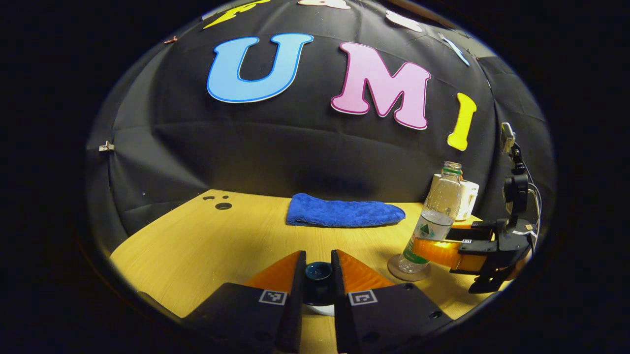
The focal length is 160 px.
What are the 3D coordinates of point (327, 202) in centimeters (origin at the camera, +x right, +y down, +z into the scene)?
(2.9, 8.2, 52.3)

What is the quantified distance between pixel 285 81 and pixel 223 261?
0.487 m

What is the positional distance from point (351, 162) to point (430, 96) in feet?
1.369

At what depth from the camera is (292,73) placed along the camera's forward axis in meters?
0.337

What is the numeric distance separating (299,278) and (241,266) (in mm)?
183

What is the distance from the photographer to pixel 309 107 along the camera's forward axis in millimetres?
395

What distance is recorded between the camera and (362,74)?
1.158 ft

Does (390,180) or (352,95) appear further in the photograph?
(390,180)

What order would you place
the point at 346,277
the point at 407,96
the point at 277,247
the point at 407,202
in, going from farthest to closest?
the point at 407,202 > the point at 407,96 > the point at 277,247 > the point at 346,277

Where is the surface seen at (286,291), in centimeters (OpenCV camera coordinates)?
(-2.0, 7.7, 7.3)

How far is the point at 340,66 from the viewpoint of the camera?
34.3 cm

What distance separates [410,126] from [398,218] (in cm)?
32.6

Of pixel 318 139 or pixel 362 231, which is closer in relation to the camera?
pixel 362 231

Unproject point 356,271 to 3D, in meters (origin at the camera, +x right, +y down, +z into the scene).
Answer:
(0.029, 0.078, 0.100)

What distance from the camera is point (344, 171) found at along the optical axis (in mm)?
500

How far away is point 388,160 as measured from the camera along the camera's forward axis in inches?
19.21

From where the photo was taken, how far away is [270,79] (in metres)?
0.335

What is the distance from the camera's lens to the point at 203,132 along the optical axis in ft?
1.280

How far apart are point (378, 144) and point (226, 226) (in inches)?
19.58

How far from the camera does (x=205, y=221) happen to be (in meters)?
0.318

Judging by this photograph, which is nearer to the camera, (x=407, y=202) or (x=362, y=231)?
(x=362, y=231)

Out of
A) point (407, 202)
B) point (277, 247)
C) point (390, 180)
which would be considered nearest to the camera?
point (277, 247)

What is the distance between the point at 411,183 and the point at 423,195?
0.120 m
